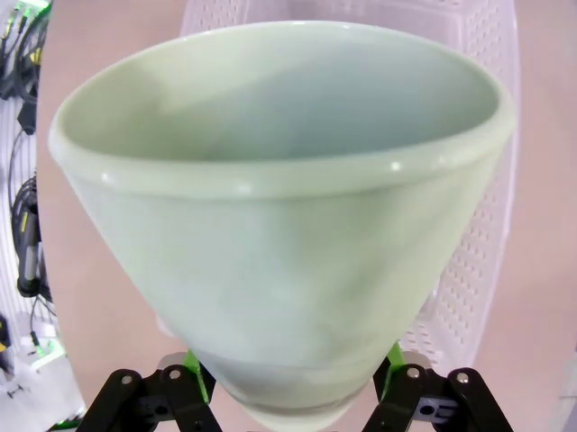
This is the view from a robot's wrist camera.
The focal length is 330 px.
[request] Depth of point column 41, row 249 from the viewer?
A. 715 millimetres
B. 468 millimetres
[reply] B. 468 millimetres
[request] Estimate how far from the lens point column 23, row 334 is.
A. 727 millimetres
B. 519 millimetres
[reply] B. 519 millimetres
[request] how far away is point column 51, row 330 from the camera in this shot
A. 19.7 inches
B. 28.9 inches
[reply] A. 19.7 inches
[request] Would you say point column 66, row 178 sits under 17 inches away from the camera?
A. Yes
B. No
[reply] A. Yes
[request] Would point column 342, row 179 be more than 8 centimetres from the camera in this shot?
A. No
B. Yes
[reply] A. No
